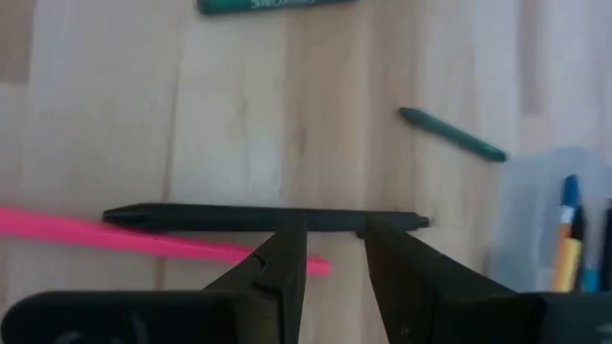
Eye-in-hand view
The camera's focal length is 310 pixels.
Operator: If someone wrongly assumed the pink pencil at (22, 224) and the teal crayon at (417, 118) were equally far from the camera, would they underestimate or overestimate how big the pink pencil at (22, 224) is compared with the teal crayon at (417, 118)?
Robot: Overestimate.
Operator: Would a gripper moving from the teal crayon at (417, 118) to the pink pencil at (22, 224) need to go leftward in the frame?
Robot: Yes.
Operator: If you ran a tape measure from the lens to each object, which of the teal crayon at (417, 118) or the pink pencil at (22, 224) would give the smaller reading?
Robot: The pink pencil.
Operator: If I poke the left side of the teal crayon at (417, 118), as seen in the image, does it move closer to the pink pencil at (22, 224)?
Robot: No.
